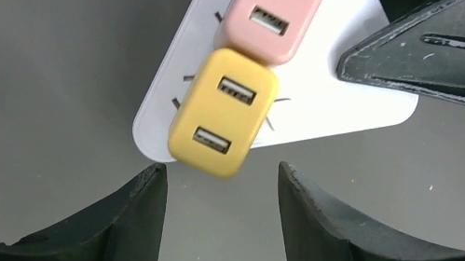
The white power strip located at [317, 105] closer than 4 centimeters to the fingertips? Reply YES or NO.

NO

